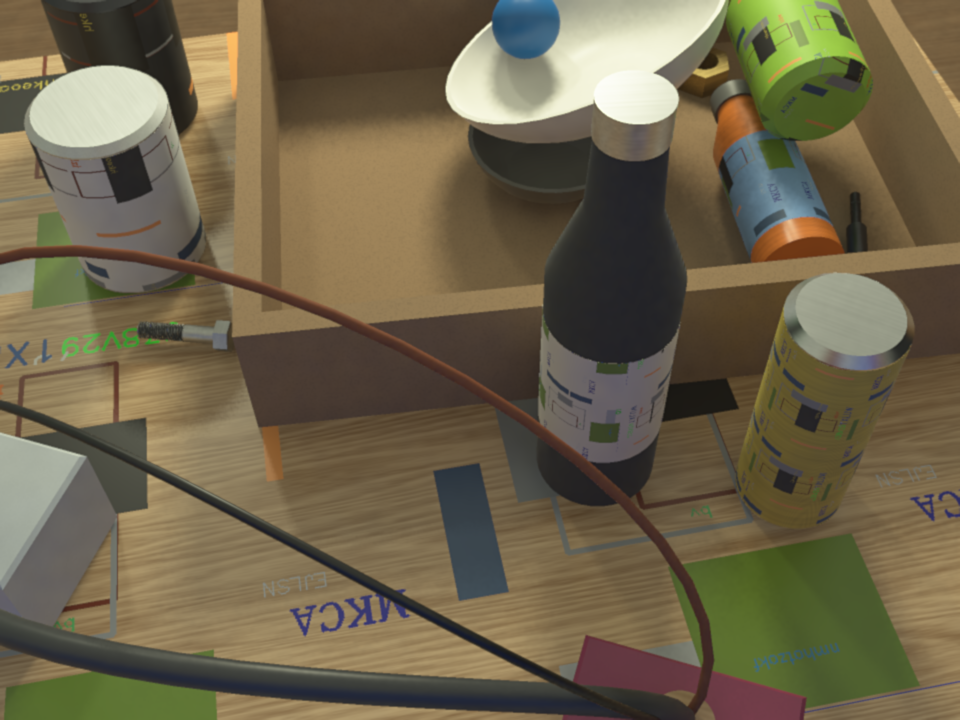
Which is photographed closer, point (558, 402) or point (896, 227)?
point (558, 402)

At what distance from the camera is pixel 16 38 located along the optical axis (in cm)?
224.1

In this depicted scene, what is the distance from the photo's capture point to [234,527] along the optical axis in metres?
0.567

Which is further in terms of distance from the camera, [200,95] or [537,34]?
[200,95]

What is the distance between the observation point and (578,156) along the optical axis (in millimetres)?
722

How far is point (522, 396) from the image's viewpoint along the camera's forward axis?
611 millimetres

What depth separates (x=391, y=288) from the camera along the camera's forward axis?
2.165ft

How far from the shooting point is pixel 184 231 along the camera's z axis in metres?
0.649

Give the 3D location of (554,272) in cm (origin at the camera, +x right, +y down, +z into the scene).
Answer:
(3.1, -3.6, 47.1)

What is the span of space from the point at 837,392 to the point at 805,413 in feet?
0.071

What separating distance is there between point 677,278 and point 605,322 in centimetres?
3.5

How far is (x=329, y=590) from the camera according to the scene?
0.544 metres

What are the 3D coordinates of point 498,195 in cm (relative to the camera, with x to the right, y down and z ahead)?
(1.1, -10.1, 70.7)

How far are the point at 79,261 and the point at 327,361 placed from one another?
0.678ft

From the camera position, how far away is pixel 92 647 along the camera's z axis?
1.236 feet

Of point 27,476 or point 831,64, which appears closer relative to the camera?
point 27,476

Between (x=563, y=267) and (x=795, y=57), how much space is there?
0.803 ft
